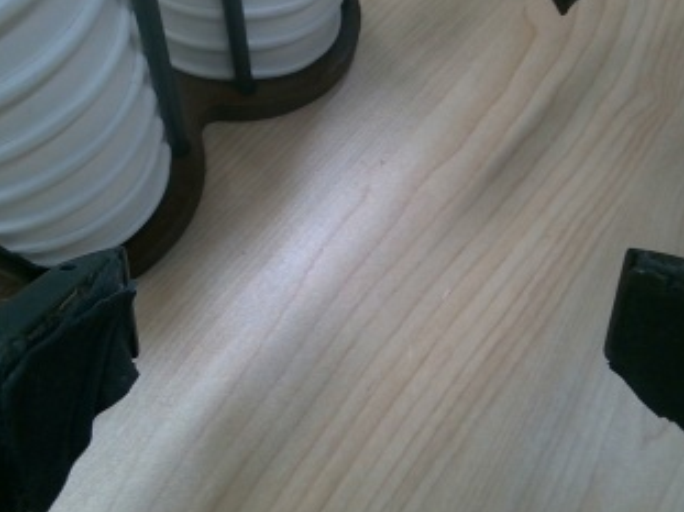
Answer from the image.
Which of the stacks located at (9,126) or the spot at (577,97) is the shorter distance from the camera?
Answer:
stacks located at (9,126)
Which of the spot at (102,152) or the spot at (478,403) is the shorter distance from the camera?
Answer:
spot at (102,152)
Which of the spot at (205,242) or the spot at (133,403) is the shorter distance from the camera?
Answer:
spot at (133,403)
